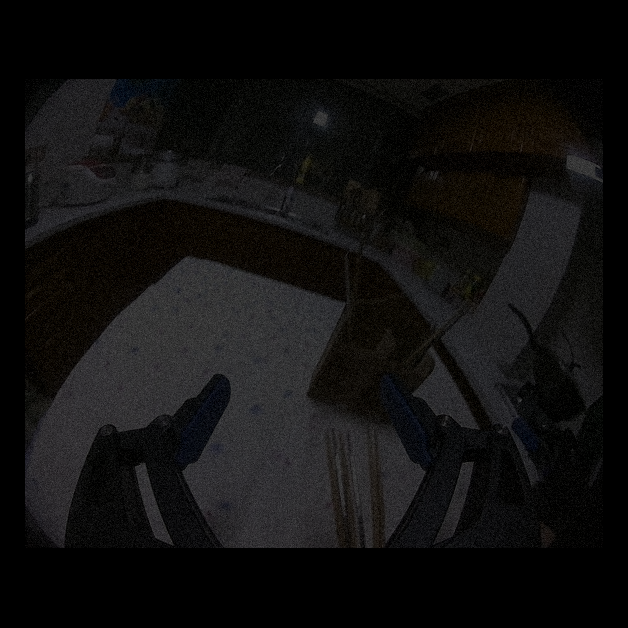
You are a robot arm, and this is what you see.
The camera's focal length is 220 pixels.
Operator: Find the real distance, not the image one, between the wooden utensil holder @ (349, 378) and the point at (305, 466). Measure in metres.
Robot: 0.134 m.
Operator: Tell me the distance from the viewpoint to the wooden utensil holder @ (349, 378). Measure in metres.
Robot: 0.294 m.
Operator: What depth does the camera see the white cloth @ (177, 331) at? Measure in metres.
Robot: 0.326 m.
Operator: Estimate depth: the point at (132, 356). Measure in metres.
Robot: 0.247 m.
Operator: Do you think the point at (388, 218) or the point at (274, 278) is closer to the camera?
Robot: The point at (274, 278).
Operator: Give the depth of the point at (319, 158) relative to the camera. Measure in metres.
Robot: 1.537 m.
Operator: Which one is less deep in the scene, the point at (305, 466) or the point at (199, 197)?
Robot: The point at (305, 466).
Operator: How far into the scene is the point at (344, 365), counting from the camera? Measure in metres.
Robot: 0.286 m.
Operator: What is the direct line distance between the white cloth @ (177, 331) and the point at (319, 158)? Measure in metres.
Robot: 1.856 m.
